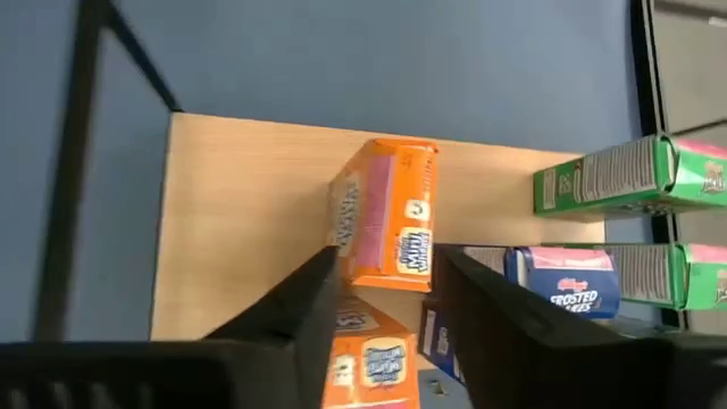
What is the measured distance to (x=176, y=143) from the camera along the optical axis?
0.905ft

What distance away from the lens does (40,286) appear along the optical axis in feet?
0.443

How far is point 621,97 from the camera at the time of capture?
446 mm

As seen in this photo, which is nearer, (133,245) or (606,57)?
(133,245)

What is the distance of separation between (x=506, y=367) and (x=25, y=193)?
36.0 centimetres

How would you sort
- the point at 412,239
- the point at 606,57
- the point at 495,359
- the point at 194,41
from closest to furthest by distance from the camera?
the point at 495,359 → the point at 412,239 → the point at 194,41 → the point at 606,57

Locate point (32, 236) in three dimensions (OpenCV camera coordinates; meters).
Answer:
(-0.252, 0.025, 0.281)

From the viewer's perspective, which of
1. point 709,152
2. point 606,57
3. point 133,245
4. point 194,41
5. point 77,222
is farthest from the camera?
point 606,57

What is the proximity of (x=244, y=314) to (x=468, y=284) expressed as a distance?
4.7 cm

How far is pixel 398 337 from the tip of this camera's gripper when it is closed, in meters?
0.082

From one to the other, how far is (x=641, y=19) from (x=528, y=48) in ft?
0.561

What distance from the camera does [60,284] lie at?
13.6cm

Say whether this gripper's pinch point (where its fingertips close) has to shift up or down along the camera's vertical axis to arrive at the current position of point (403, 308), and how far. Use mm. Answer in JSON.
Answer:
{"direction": "down", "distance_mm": 66}

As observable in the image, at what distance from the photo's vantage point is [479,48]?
405 mm

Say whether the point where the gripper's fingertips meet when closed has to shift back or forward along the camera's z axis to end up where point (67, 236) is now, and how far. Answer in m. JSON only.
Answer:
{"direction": "forward", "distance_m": 0.029}

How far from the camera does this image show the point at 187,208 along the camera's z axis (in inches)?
10.74

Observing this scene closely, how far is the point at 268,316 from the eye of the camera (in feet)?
0.216

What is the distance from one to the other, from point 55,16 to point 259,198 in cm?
23.3

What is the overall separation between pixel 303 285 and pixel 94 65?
13.8 centimetres

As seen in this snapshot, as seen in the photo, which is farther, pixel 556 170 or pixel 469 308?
pixel 556 170

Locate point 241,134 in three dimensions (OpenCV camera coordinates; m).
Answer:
(-0.094, -0.054, 0.288)

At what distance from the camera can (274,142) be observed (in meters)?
0.294

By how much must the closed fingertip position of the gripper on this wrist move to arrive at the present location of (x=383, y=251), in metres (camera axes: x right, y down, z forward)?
(-0.004, -0.005, -0.003)

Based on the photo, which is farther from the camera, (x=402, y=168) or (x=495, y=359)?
(x=402, y=168)

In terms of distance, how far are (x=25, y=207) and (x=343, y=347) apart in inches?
11.07

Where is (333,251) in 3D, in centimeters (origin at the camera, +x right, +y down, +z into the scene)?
(-0.8, 1.3, 10.2)

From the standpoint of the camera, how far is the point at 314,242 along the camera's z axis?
0.959ft
